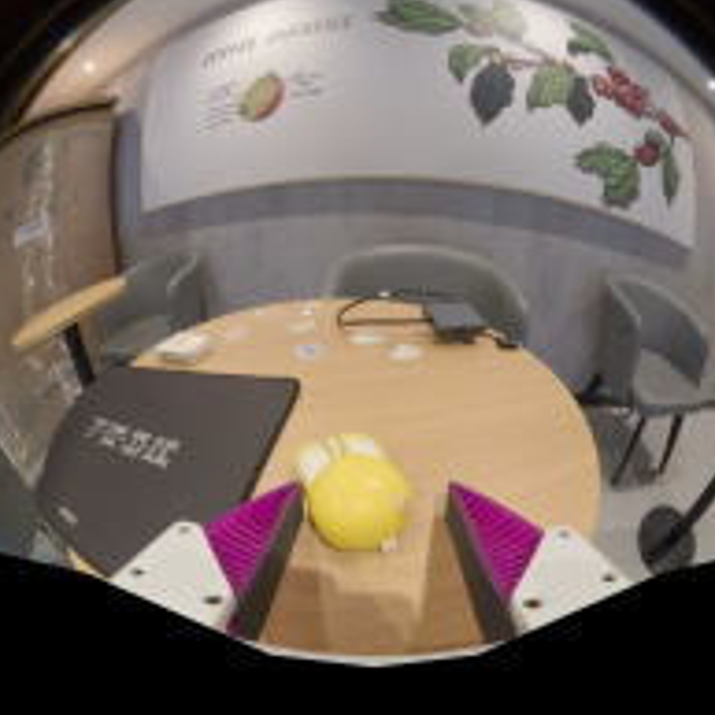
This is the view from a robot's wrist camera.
The estimated depth of point (127,501) from the camera is 0.18m.
The camera's distance to point (320,602) comes out to 0.13m.
The z-distance from the camera to point (264,483) is 0.21m.
Point (190,216) sits 1.40m from the camera.
The distance from point (320,602) to point (127,501) is 0.16m.
Looking through the camera, point (546,313) is about 1.32m away.
Point (327,213) lies at roughly 1.29m from the camera.
